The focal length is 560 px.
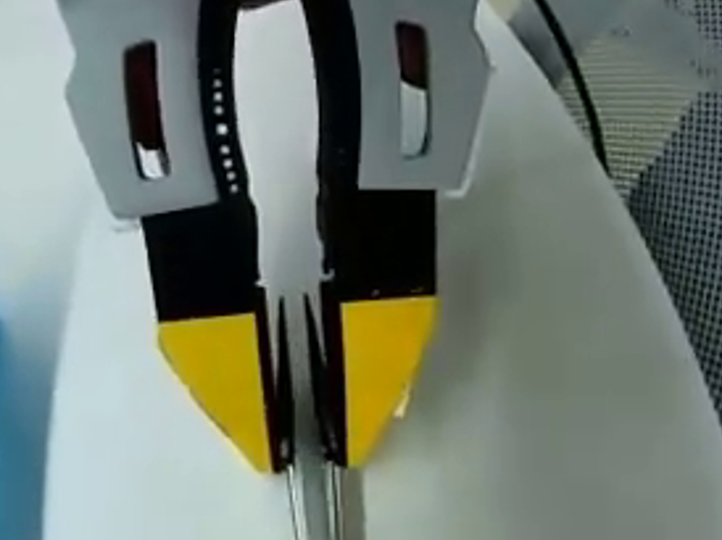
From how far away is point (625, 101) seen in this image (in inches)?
10.78

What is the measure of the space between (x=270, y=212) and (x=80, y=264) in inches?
2.73

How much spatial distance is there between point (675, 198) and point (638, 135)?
4.4 centimetres

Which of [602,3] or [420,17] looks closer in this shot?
[420,17]

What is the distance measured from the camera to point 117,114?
0.324 ft

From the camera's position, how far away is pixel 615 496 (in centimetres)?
13.4

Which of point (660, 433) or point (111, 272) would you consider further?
point (111, 272)

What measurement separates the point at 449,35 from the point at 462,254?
0.090 metres

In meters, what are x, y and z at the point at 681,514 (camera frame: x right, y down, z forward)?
(0.094, 0.064, 0.130)

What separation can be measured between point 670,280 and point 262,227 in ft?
0.649

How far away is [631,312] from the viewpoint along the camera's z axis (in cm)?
17.3

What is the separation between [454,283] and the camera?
6.90 inches

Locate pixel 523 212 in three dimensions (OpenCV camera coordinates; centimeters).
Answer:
(5.9, -2.3, 19.8)

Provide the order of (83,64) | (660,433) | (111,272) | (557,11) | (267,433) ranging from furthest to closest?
(557,11) > (111,272) > (660,433) > (267,433) > (83,64)

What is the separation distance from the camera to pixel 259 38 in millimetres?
274

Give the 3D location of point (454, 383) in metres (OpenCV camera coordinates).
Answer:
(0.027, 0.031, 0.154)

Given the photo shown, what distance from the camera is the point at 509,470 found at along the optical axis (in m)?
0.138

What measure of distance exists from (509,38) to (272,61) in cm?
12.9

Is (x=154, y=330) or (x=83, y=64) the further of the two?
(x=154, y=330)

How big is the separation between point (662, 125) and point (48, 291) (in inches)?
11.48

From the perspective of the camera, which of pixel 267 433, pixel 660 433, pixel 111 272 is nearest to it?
pixel 267 433

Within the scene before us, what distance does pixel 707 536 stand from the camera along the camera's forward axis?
12.6cm

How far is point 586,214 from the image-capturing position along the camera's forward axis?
20.0 centimetres
